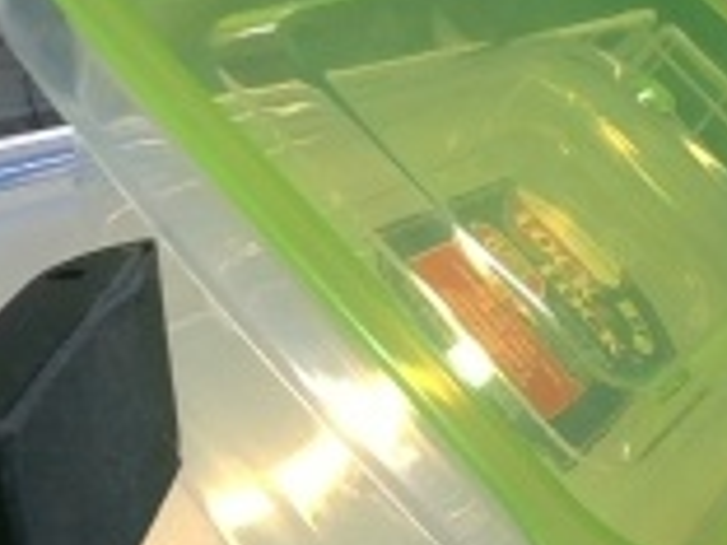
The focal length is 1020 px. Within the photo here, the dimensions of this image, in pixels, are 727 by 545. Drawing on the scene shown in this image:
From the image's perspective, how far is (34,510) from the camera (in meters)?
0.076

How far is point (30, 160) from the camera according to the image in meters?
0.165

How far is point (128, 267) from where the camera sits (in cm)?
10.1

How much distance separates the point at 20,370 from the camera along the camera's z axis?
0.080 metres

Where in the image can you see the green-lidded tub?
(463, 202)
